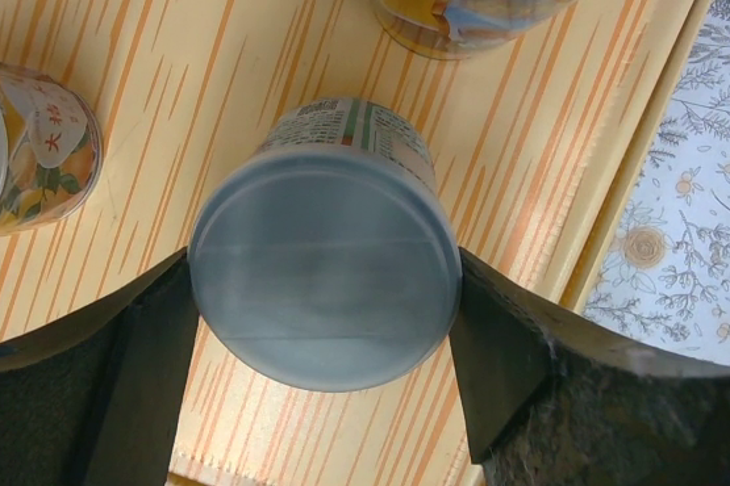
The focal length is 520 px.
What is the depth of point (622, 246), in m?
0.480
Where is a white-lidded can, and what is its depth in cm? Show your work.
Pixel: (324, 256)
Edges: (193, 288), (444, 214)
Apparent size = √((444 - 193)² + (288 - 214)²) = 262 px
Physical size ≈ 5.8 cm
Distance = focal length · physical size / apparent size = 520 · 5.8 / 262 = 11.5 cm
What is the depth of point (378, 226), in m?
0.105
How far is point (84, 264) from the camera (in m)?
0.211
